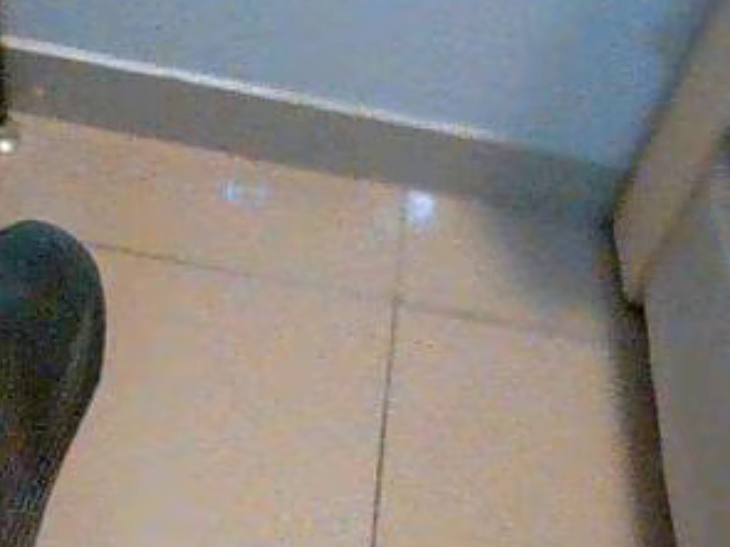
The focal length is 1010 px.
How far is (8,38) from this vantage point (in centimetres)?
103.8

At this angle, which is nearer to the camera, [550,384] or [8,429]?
[8,429]

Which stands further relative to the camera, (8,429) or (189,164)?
(189,164)

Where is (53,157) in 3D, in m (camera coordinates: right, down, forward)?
(-0.319, -0.118, 1.019)

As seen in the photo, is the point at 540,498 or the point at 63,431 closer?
the point at 63,431

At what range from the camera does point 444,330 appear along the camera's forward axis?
3.095ft

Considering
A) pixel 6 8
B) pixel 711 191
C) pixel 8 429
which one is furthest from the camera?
pixel 6 8

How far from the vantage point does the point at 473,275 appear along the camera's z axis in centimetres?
98.7

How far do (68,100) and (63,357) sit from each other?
104.4cm

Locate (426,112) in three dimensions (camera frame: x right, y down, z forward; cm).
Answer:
(6.3, -16.8, 104.8)

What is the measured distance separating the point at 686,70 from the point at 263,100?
0.42 m

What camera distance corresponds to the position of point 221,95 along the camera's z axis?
3.404 feet

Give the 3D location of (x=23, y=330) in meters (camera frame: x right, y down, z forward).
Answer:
(-0.027, 0.005, 0.081)

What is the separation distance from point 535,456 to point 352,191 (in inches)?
12.92

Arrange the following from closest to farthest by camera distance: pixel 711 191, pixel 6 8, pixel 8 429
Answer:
pixel 8 429 < pixel 711 191 < pixel 6 8

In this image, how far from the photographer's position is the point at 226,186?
1.02m

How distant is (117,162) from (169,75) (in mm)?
104

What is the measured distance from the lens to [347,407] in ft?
2.91

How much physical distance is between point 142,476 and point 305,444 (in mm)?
135

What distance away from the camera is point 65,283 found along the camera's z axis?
0.09 m

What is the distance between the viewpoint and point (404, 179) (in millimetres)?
1088

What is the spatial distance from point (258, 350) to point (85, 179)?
263mm

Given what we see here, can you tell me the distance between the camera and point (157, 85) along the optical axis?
3.418 feet
